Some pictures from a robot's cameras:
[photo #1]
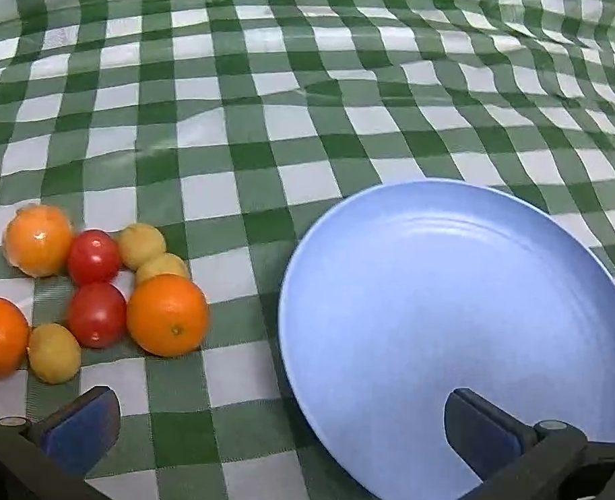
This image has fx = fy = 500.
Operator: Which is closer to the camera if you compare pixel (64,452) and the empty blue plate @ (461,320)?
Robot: pixel (64,452)
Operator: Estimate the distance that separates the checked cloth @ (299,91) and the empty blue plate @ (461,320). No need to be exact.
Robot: 203 millimetres
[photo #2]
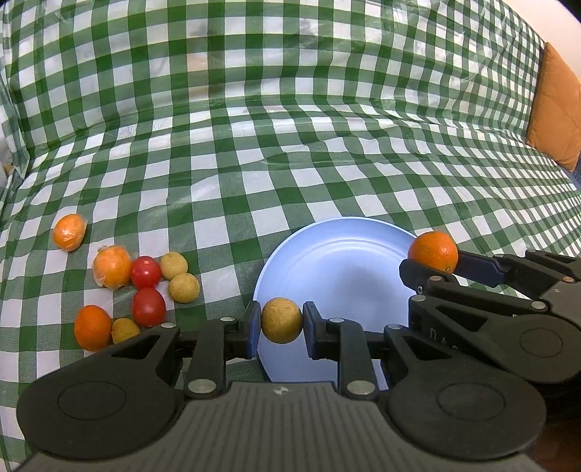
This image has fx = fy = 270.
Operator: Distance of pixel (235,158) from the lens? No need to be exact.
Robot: 326 millimetres
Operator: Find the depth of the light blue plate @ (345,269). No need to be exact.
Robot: 243 millimetres
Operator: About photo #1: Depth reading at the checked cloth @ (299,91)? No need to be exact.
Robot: 354 millimetres
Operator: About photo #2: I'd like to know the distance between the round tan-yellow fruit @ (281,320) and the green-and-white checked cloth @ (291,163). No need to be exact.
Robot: 234 millimetres
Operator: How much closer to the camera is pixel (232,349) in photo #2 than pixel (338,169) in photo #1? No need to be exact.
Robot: 213 millimetres
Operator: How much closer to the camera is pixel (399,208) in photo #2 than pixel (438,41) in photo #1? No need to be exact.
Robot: 122 millimetres
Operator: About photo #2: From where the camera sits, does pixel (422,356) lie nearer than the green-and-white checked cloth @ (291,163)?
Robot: yep
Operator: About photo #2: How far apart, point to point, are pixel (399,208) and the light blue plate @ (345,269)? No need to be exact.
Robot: 122 millimetres
